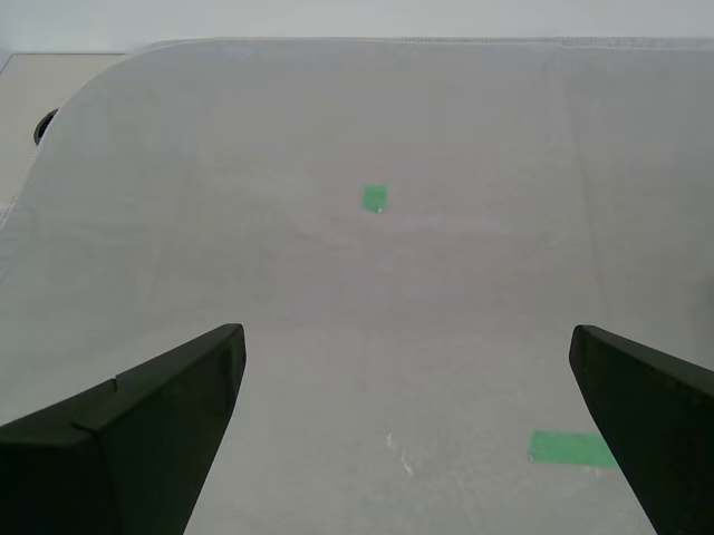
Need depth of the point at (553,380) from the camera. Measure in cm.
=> Around 29.3 cm.
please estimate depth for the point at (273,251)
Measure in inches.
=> 13.8 in.
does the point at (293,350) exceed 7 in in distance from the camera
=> yep
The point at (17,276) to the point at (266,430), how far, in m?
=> ~0.248 m
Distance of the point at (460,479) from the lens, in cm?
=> About 26.9 cm from the camera.
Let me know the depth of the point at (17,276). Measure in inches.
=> 13.9 in or so.
